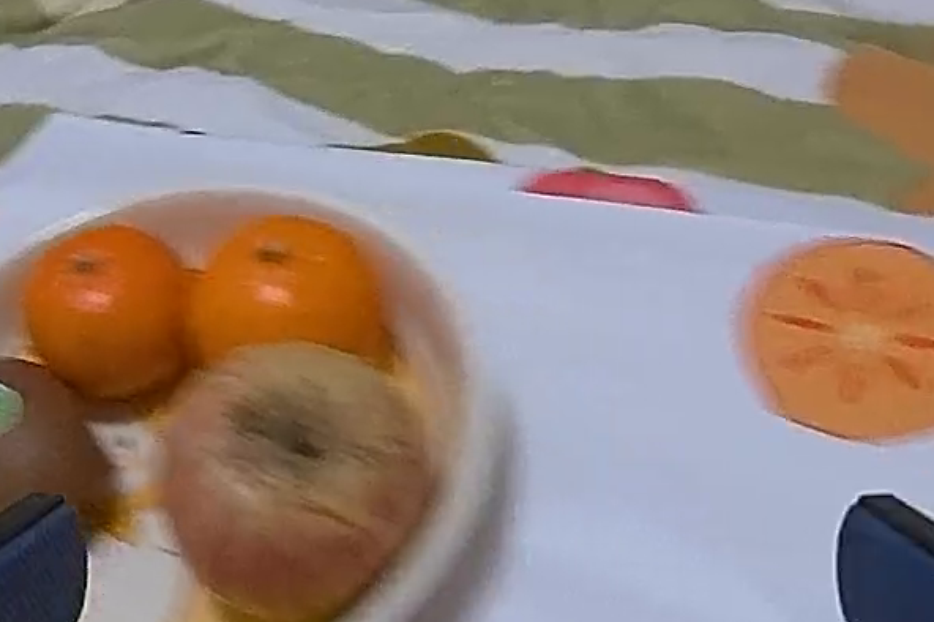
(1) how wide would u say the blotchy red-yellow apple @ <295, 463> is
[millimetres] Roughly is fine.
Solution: 70 millimetres
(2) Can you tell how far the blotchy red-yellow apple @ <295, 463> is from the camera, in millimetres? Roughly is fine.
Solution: 278 millimetres
